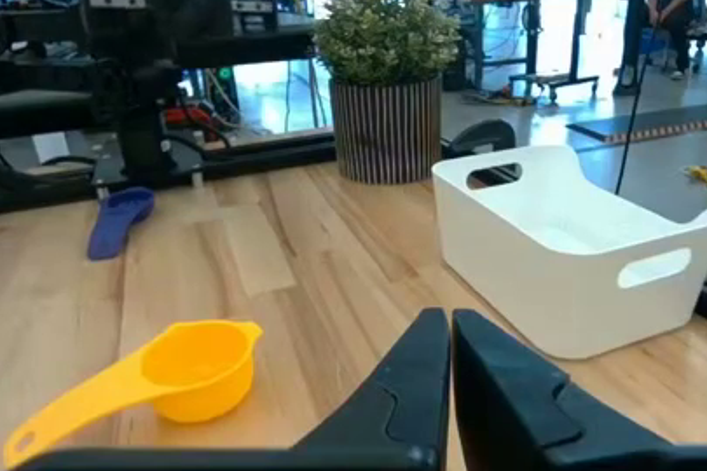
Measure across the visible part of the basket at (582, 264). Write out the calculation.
Physical size ≈ 19.7 cm
Edges: (437, 202), (693, 304)
Apparent size = √((693 - 437)² + (304 - 202)²) = 276 px
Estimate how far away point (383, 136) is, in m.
0.65
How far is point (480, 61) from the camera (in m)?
5.05
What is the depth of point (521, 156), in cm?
52.3
